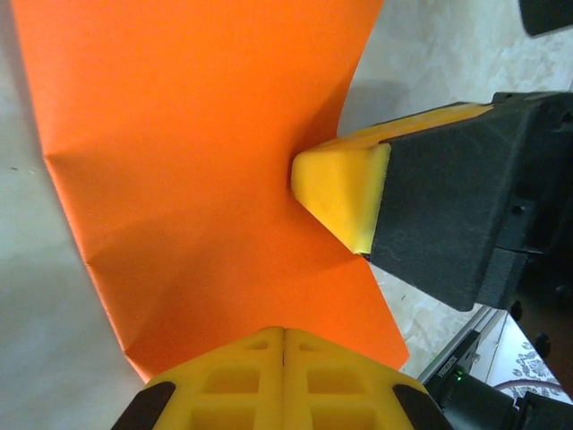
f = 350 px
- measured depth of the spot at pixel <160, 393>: 0.061 m
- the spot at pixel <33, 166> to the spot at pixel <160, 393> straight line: 0.052 m
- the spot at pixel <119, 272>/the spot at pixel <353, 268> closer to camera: The spot at pixel <119, 272>
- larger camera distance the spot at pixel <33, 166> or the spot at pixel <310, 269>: The spot at pixel <310, 269>
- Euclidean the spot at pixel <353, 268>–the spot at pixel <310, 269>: 0.030 m
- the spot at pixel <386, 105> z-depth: 0.158 m
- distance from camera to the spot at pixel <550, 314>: 0.094 m
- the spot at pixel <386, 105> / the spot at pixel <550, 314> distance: 0.104 m
